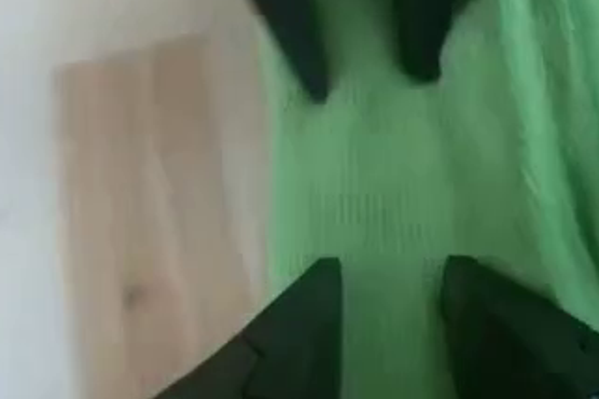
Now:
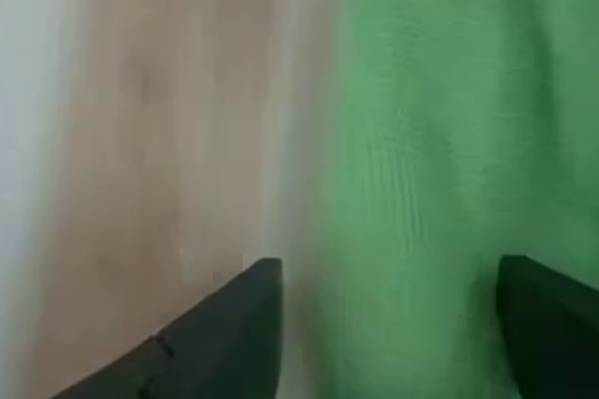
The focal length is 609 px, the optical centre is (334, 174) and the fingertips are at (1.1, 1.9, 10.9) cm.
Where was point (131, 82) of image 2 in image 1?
[122, 294]
